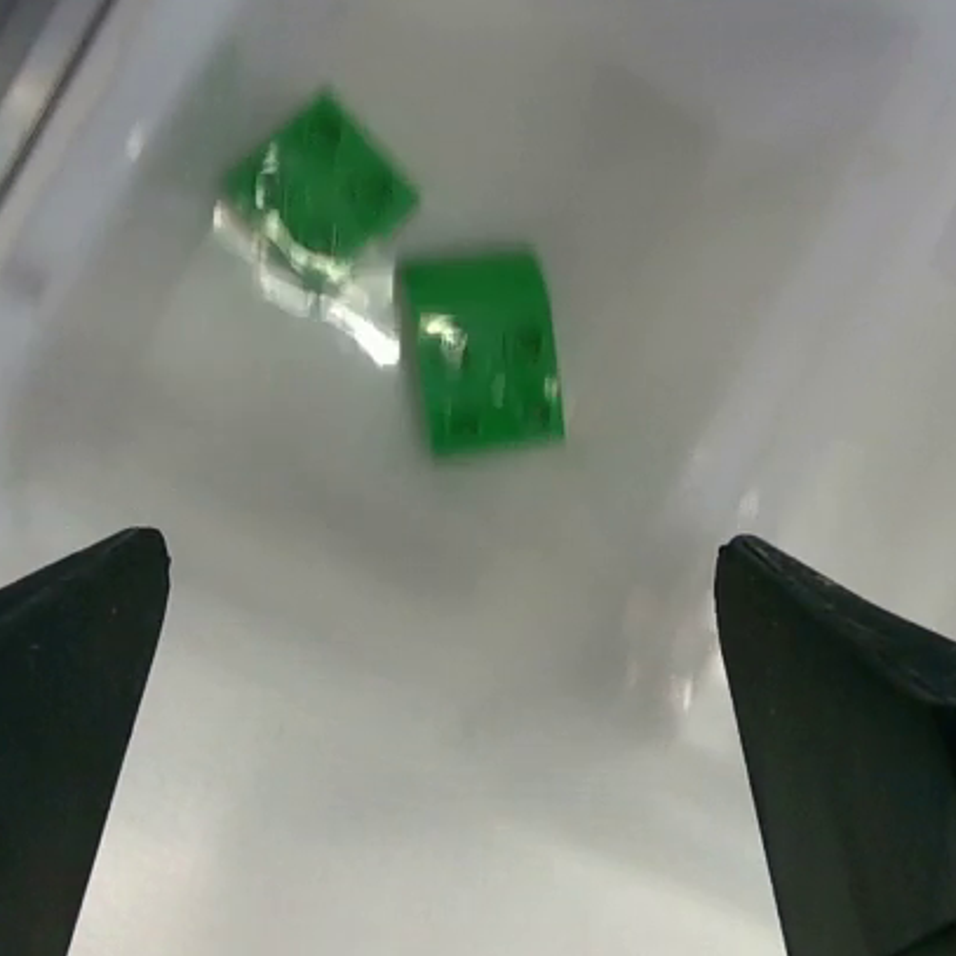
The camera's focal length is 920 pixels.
Pulling a string tight with the corner green brick @ (318, 172) as the anchor and the blurred green brick @ (482, 353) as the far end, which way does it stretch in the image, right or left?
=> right
Turned a quarter turn counterclockwise, would the corner green brick @ (318, 172) sit above the blurred green brick @ (482, 353) in the picture?
=> no
